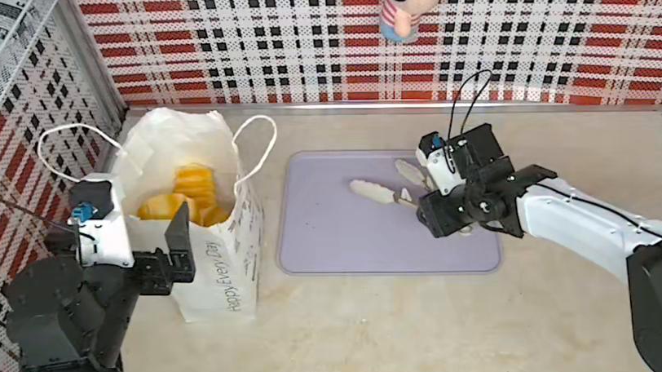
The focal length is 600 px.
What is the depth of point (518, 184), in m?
0.715
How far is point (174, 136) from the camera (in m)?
0.917
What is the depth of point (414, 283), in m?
0.981
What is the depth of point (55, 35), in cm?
107.0
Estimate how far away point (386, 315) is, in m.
0.952
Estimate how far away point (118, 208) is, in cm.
56.7
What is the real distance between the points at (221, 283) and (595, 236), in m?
0.516
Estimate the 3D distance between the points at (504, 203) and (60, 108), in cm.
82.3
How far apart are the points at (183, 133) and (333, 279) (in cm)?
33.3
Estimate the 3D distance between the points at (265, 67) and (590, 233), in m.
0.802
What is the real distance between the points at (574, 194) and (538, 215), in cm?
4.6
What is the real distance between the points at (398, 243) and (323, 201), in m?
0.160
